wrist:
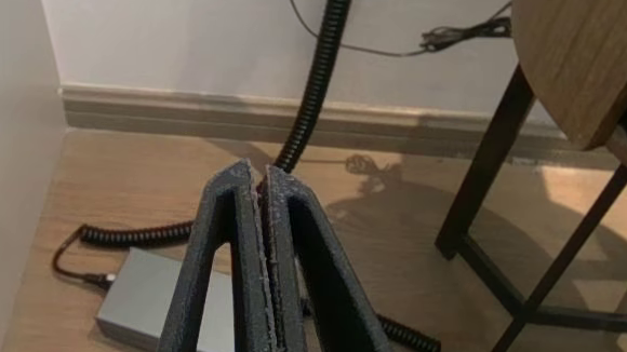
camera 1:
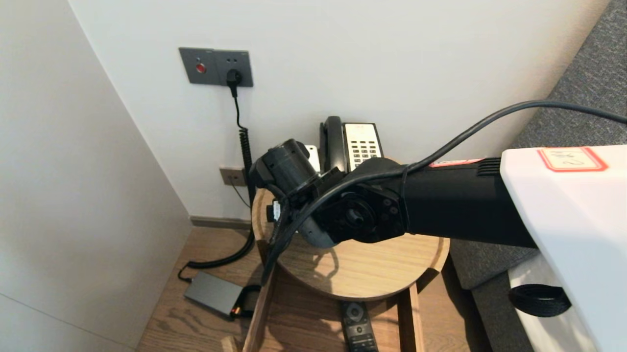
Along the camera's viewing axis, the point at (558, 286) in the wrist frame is 87.6 centimetres out.
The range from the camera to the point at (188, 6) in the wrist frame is 82.0 centimetres.
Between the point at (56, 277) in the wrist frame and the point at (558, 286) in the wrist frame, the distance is 59.8 centimetres.
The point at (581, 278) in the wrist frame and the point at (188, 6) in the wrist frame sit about 56.6 centimetres from each other.
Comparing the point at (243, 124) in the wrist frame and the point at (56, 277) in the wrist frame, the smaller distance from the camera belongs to the point at (56, 277) in the wrist frame.
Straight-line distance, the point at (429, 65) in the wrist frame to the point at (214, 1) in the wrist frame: 27.3 centimetres.
